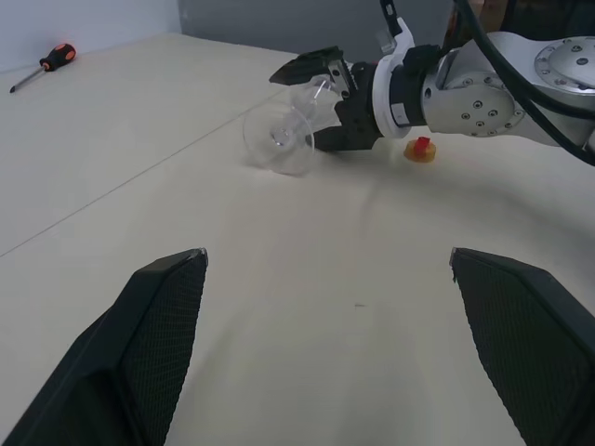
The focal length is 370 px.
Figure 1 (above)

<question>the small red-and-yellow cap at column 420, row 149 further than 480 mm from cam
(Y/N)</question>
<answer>N</answer>
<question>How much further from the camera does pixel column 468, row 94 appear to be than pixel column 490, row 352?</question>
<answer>161 mm</answer>
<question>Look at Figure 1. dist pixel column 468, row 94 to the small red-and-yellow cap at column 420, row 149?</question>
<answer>102 mm</answer>
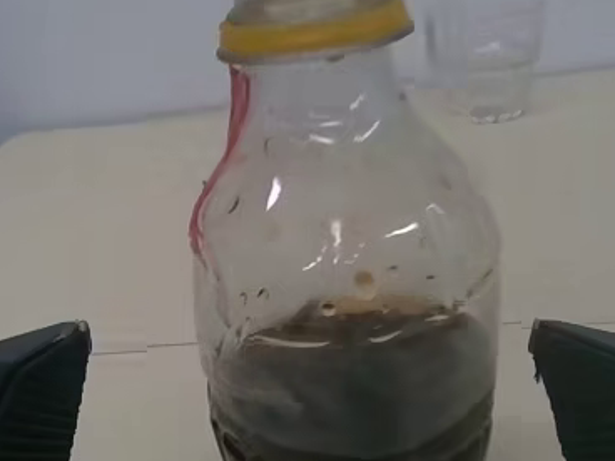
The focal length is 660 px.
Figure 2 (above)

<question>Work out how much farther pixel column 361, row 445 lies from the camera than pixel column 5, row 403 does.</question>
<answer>59 mm</answer>
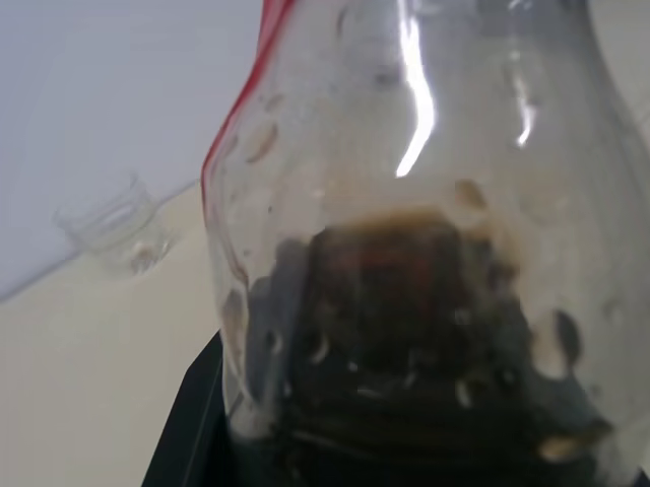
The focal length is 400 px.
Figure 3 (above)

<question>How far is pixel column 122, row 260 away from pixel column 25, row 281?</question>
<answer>132 mm</answer>
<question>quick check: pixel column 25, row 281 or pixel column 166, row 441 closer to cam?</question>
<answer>pixel column 166, row 441</answer>
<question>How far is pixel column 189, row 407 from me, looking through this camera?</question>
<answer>66 mm</answer>
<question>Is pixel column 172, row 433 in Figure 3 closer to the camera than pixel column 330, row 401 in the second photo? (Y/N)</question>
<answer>Y</answer>
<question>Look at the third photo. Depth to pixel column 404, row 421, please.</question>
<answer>61 mm</answer>
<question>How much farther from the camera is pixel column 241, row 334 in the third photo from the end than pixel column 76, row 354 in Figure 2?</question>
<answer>100 mm</answer>
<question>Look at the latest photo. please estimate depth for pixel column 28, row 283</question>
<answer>441 mm</answer>
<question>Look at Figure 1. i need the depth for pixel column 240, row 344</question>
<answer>188 mm</answer>
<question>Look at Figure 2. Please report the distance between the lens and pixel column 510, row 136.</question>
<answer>464 mm</answer>
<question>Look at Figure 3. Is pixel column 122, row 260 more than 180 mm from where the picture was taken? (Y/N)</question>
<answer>Y</answer>
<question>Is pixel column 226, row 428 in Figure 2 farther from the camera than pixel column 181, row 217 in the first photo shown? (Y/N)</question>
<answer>N</answer>
